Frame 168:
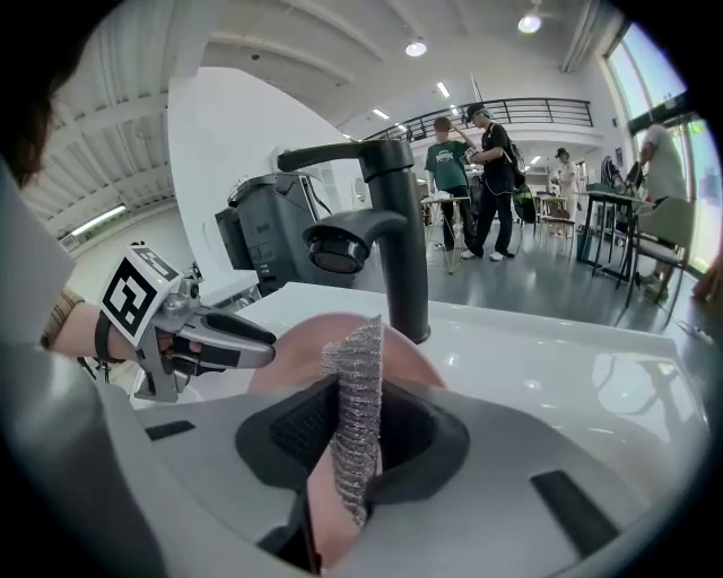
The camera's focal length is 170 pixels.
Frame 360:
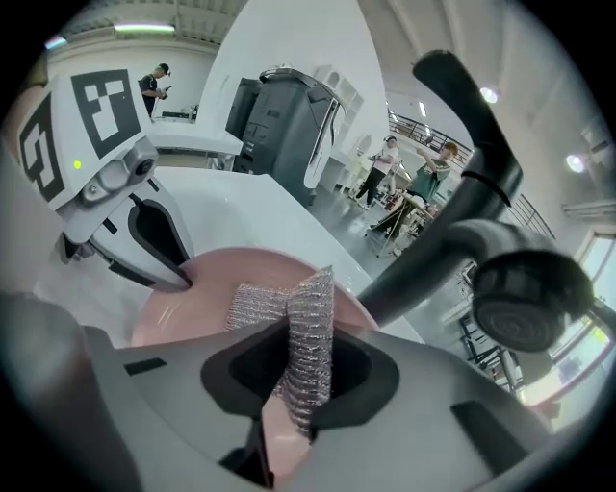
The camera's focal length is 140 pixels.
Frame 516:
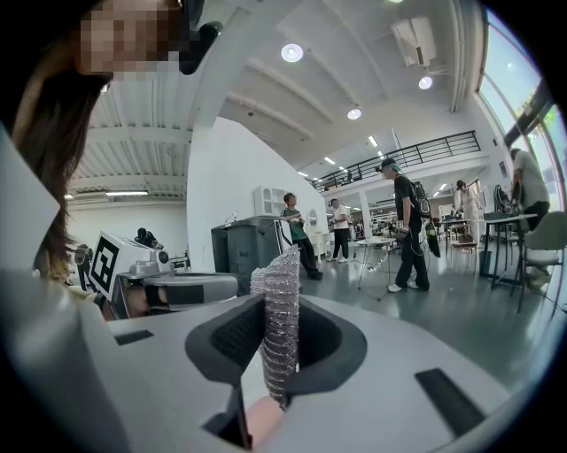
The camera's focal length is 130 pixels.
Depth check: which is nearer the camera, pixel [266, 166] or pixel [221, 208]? Pixel [221, 208].
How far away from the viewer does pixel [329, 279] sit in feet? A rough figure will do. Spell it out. Seven feet.
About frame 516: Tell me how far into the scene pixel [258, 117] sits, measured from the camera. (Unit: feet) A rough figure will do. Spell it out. Fifteen feet.
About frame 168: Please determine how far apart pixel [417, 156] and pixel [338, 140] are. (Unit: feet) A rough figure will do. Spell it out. Ten feet.
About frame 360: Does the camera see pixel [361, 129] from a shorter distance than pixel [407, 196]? No.
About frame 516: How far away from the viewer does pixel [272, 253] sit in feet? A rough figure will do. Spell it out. Four feet.
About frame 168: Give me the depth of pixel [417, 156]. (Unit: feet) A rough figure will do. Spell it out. Fifteen feet.
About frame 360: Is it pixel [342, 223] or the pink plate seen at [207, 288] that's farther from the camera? Pixel [342, 223].
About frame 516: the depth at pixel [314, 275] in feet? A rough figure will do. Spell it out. Eight feet.
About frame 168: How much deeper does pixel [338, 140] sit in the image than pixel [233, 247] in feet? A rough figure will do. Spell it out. Five feet.
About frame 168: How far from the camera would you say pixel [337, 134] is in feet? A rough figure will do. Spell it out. Nine feet.
